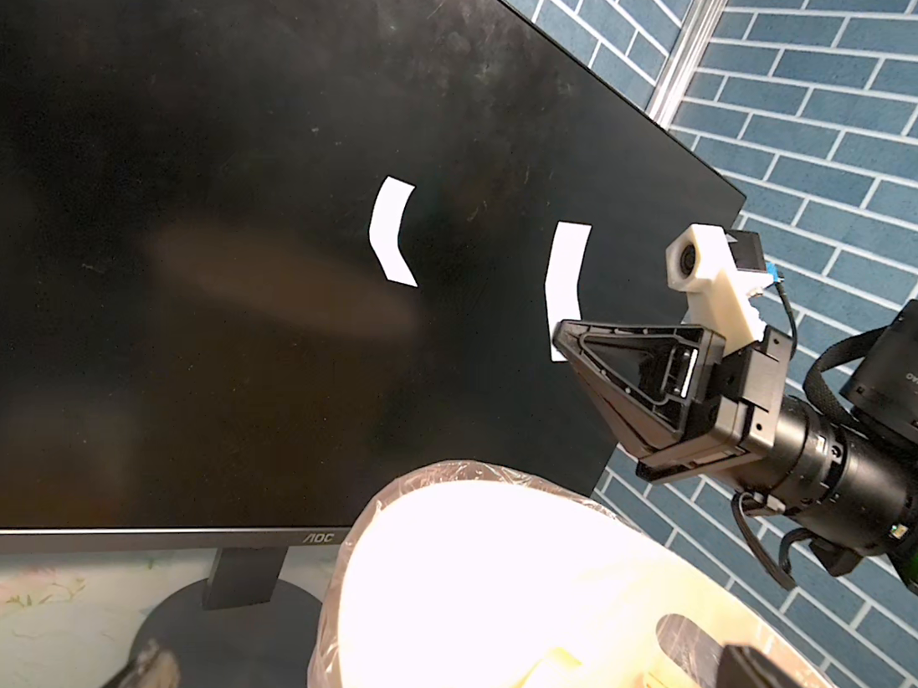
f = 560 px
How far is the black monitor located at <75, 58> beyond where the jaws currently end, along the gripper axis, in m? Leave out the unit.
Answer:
0.198
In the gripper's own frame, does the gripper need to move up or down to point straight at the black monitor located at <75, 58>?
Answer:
up
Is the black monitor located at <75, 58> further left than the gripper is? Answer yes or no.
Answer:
yes
